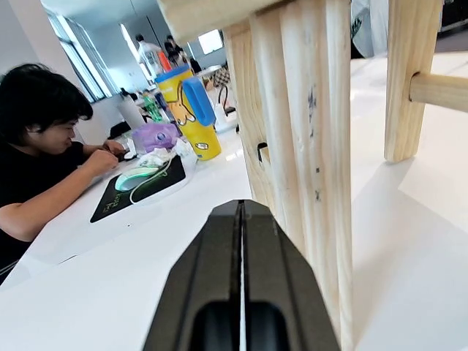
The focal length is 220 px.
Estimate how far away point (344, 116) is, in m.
0.088
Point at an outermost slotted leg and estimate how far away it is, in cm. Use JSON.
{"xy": [413, 18], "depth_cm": 20.8}
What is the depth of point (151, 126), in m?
0.663
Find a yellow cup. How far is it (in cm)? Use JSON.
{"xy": [202, 138], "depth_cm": 55.2}
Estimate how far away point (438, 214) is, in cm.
21.6
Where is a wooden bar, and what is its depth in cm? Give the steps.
Pixel: (441, 91)
Opposite edges: (438, 105), (441, 76)
Size in pixels = √((441 − 438)² + (105 − 76)²) = 29 px
Actual size ≈ 2.7 cm
Depth = focal length × actual size ÷ size in pixels = 220 × 2.7 ÷ 29 = 20.5 cm
